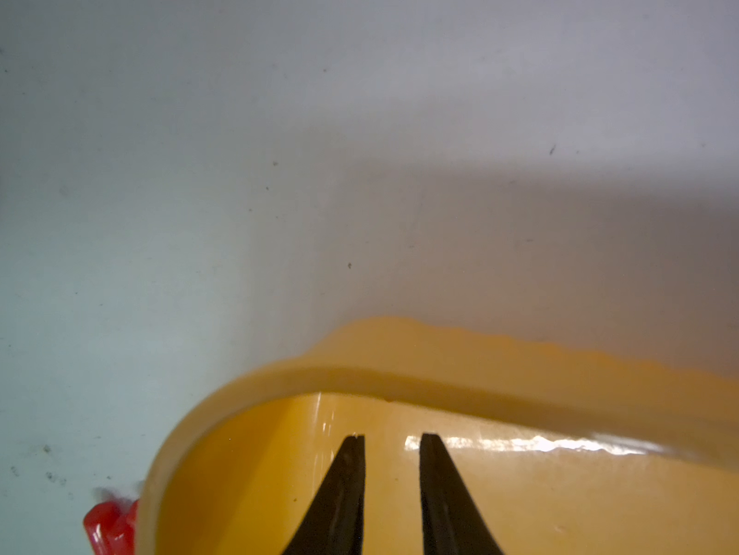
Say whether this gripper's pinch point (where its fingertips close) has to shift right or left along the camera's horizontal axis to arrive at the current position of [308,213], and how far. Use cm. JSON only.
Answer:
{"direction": "left", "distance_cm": 3.0}

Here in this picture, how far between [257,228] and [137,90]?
0.212ft

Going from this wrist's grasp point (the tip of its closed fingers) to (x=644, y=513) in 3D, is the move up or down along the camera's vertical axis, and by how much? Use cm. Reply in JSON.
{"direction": "down", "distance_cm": 3.5}

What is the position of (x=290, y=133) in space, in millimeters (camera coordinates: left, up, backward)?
(27, 48, -112)

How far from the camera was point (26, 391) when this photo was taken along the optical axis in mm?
164

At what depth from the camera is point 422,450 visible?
8.6 centimetres

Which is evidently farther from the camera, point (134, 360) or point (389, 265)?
point (134, 360)

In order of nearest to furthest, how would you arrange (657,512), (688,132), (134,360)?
(688,132) < (657,512) < (134,360)

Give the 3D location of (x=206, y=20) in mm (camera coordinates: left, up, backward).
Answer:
(56, 84, -112)

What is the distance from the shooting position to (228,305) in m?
0.131

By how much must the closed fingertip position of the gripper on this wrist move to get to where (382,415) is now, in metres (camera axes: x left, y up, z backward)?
(0.003, -0.001, -0.027)

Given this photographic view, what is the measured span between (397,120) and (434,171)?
0.020 m

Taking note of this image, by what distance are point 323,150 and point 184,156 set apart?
0.178ft

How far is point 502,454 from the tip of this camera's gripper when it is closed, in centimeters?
5.1

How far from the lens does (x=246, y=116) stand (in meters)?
0.115

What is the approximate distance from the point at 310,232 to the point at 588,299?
0.101 meters

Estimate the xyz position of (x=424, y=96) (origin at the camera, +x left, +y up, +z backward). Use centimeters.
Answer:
(-1.8, 5.5, -10.0)

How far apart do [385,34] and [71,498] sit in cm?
25.0

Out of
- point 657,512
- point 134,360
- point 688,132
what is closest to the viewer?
point 688,132

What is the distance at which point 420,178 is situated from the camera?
10.5 cm

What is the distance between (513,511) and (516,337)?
69mm

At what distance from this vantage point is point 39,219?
0.466ft

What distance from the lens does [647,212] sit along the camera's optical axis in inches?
3.59

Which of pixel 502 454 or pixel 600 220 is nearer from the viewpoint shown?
pixel 600 220

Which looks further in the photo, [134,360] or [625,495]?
[134,360]

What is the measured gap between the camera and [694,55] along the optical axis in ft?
0.267

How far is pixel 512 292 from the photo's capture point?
4.16 inches
